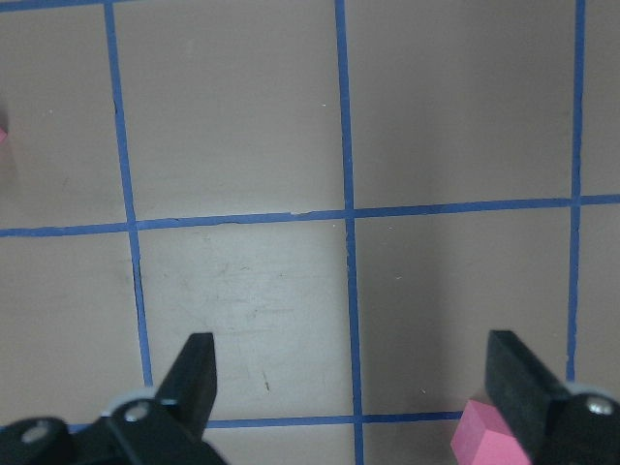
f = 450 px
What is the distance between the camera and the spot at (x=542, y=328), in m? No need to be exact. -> 0.50 m or so.
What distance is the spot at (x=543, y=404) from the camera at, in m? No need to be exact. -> 0.11 m.
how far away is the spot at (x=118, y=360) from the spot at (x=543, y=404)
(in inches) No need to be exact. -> Best guess: 20 in.
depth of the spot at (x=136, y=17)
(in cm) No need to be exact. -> I'd say 46 cm.
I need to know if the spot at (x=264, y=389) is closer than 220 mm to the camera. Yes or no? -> No
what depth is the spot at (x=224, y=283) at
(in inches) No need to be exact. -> 20 in, roughly.
